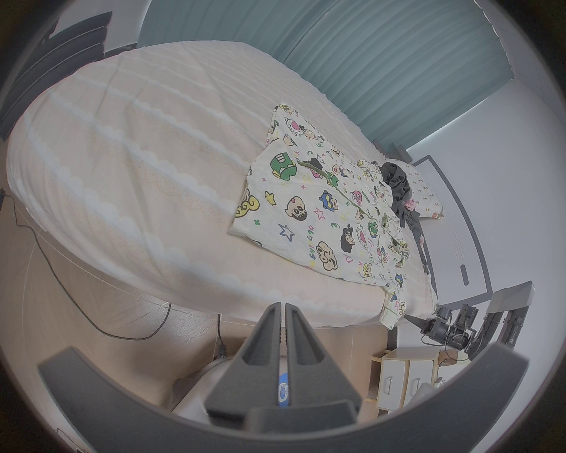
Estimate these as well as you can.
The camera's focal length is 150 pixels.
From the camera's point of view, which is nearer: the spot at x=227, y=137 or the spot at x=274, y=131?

The spot at x=227, y=137.

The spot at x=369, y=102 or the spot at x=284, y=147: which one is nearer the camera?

The spot at x=284, y=147.

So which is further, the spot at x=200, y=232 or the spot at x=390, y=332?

The spot at x=390, y=332.

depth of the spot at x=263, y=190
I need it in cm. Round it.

20 centimetres.

